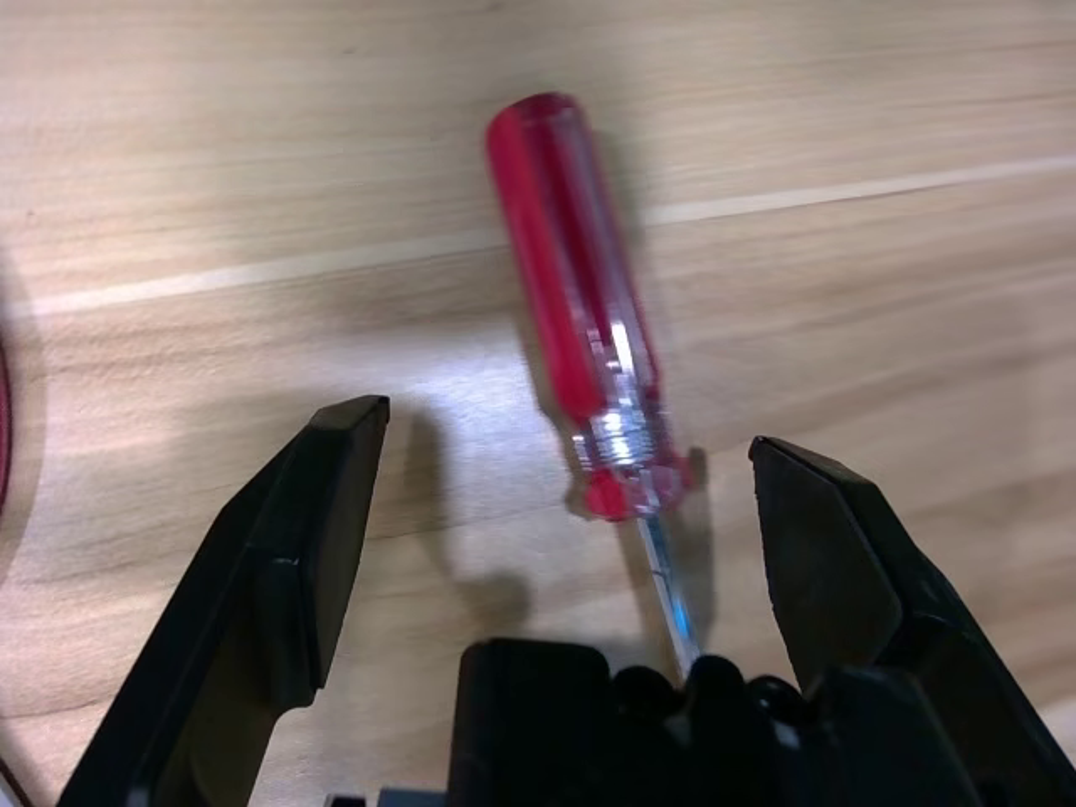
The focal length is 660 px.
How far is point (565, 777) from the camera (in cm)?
5.2
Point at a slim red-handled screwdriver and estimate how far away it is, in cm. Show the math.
Position in the image: (543, 163)
Edge pixels: (557, 400), (659, 371)
Apparent size = sqrt((659 - 557)^2 + (400 - 371)^2) = 106 px
Real size ≈ 2.0 cm
Depth = focal length * real size / apparent size = 660 * 2.0 / 106 = 12.5 cm
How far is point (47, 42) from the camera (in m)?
0.131
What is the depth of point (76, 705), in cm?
12.1
